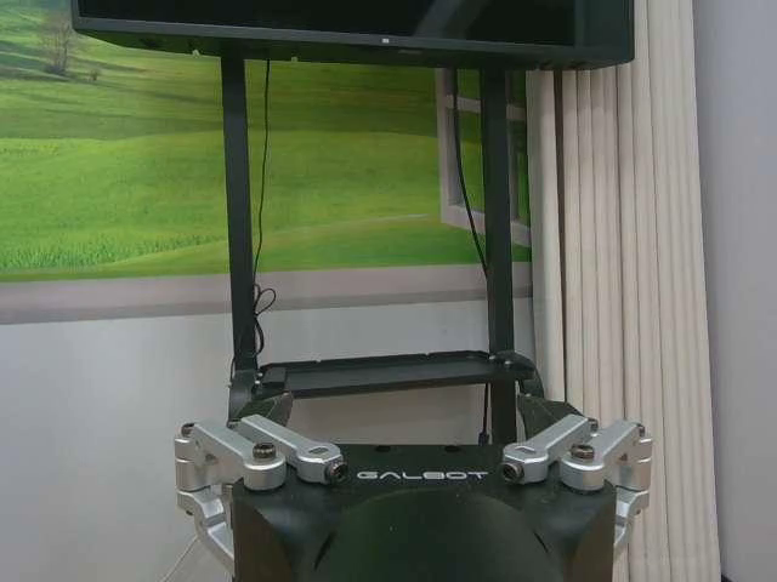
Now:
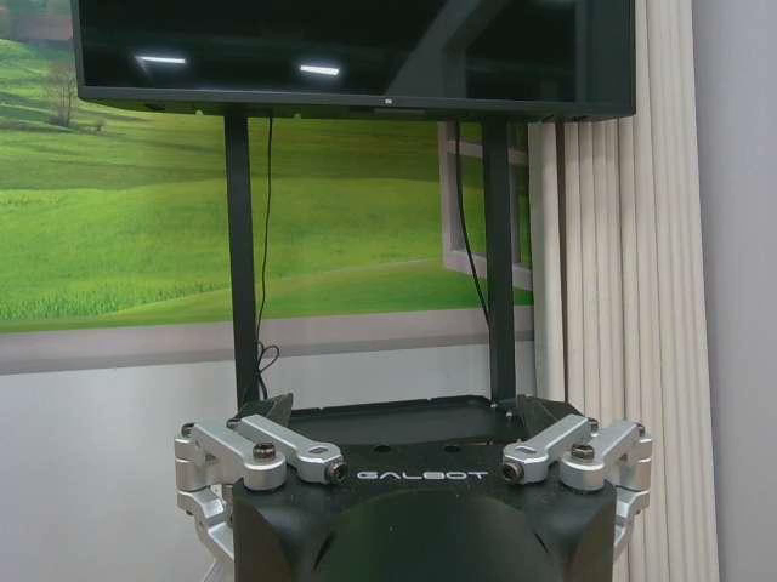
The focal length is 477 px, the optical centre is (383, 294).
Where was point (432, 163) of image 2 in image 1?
[430, 117]
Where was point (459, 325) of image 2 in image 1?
[457, 281]
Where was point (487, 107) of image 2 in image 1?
[485, 49]
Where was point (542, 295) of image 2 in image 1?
[540, 251]
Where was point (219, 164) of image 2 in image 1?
[216, 115]
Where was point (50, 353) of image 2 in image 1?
[46, 304]
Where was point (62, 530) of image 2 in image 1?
[58, 483]
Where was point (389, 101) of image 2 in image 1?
[386, 40]
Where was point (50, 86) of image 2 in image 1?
[45, 34]
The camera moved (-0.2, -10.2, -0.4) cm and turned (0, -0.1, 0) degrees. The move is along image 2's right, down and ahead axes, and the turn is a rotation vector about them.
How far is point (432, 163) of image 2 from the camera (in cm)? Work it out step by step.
In image 1: (430, 117)
Lens distortion: small
Corrected for the turn = (430, 117) rotated by (0, 0.1, 0) degrees = (431, 117)
Shift in y = 117 - 163 = -46 px
Pixels from centre = 117 - 294 = -177 px
Depth = (focal length * move down - pixels from centre * move ahead) / shift = (477 * (-10.2) - (-177) * (-0.4)) / (-46) = (-4865.4 - 70.8) / (-46) = -4936.2 / (-46) = 107.3 cm
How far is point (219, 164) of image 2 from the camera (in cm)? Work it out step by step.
In image 1: (216, 115)
Lens distortion: small
Corrected for the turn = (216, 115) rotated by (0, 0.1, 0) degrees = (217, 115)
Shift in y = 115 - 164 = -49 px
Pixels from centre = 115 - 294 = -179 px
Depth = (focal length * move down - pixels from centre * move ahead) / shift = (477 * (-10.2) - (-179) * (-0.4)) / (-49) = (-4865.4 - 71.6) / (-49) = -4937 / (-49) = 100.8 cm
